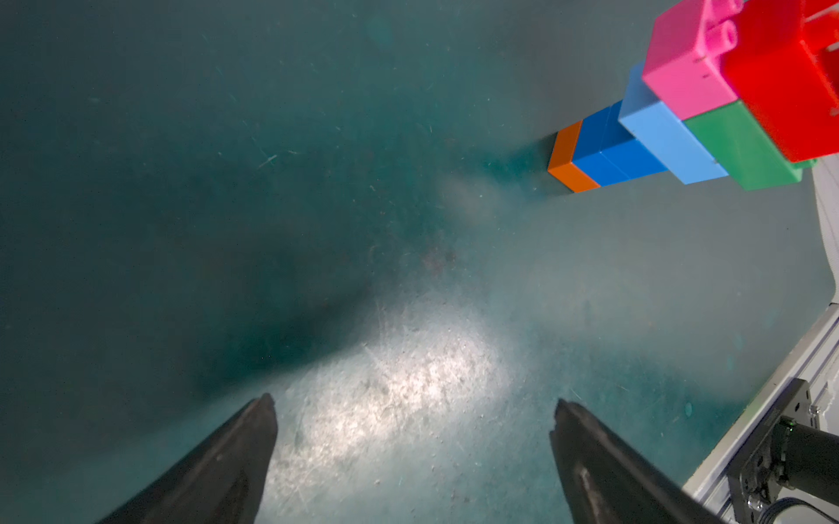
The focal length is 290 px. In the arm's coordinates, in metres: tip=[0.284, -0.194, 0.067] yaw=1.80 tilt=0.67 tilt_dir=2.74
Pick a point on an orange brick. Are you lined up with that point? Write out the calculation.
Orange brick: pixel (563, 170)
Going straight down, the gripper lands at: (369, 370)
Gap right in the picture ≈ 0.127 m
Gap up in the picture ≈ 0.108 m
Picture right, in the arm's axes = (cos(yaw), sin(yaw)) = (cos(1.80), sin(1.80)) = (-0.227, 0.974)
Picture up, in the arm's axes = (-sin(yaw), cos(yaw)) = (-0.974, -0.227)
Move = gap right × picture right + gap up × picture up = 0.127 × (-0.227, 0.974) + 0.108 × (-0.974, -0.227) = (-0.134, 0.099) m
New position = tip + move = (0.284, -0.194) + (-0.134, 0.099) = (0.150, -0.095) m
Distance to move = √((-0.134)² + 0.099²) = 0.167 m
Lined up (within 0.02 m)? 0.167 ≥ 0.02, so no
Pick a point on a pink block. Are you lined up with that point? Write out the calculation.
Pink block: pixel (695, 31)
Going straight down, the gripper lands at: (369, 370)
Gap right in the picture ≈ 0.094 m
Gap up in the picture ≈ 0.127 m
Picture right, in the arm's axes = (cos(yaw), sin(yaw)) = (cos(1.80), sin(1.80)) = (-0.227, 0.974)
Picture up, in the arm's axes = (-sin(yaw), cos(yaw)) = (-0.974, -0.227)
Move = gap right × picture right + gap up × picture up = 0.094 × (-0.227, 0.974) + 0.127 × (-0.974, -0.227) = (-0.145, 0.063) m
New position = tip + move = (0.284, -0.194) + (-0.145, 0.063) = (0.139, -0.131) m
Distance to move = √((-0.145)² + 0.063²) = 0.158 m
Lined up (within 0.02 m)? 0.158 ≥ 0.02, so no
